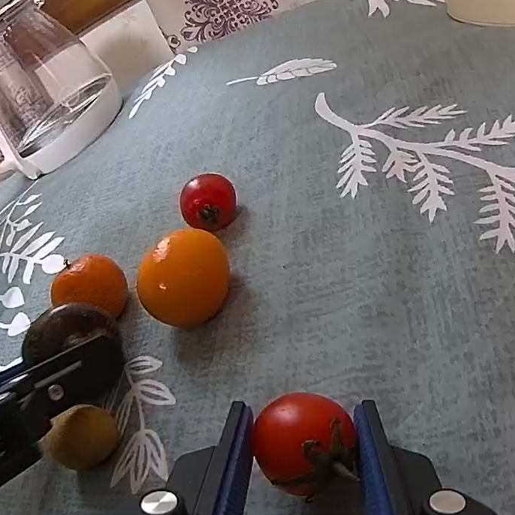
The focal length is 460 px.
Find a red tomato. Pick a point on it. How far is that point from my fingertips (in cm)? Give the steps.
Where the fingertips would meet: pixel (307, 424), depth ≈ 12.9 cm
Red tomato: pixel (305, 440), depth ≈ 10.8 cm
Forward = object depth − fingertip depth = 10.8 − 12.9 = -2.1 cm
Right of the fingertips ≈ -0.1 cm
Down from the fingertips ≈ -0.2 cm
Straight-line distance = √(forward² + right² + down²) = √((-2.1)² + (-0.1)² + (-0.2)²) = 2.1 cm
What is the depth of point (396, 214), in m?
0.182
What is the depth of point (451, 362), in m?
0.132
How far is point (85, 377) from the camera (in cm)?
15.6
